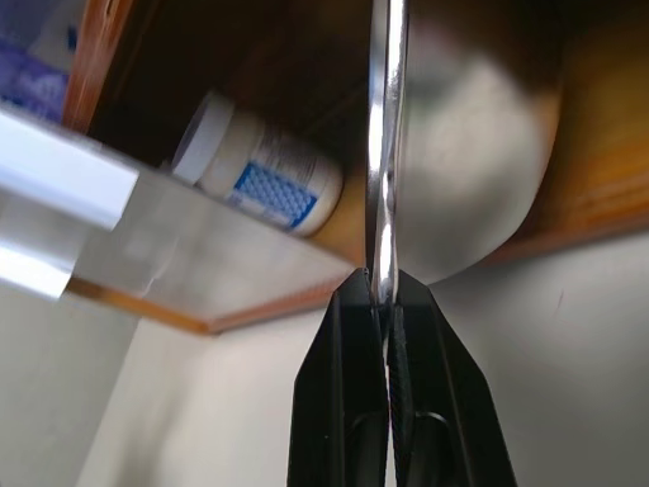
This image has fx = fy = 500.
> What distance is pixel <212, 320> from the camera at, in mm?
Depth: 444 mm.
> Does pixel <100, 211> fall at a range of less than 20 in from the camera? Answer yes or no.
yes
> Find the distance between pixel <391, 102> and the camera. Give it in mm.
The camera is 91 mm from pixel <391, 102>.
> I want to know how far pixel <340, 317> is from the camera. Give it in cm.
It's 8.7 cm away.
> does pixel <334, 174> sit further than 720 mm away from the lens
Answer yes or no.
no
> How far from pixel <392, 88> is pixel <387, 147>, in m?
Just about 0.011 m.
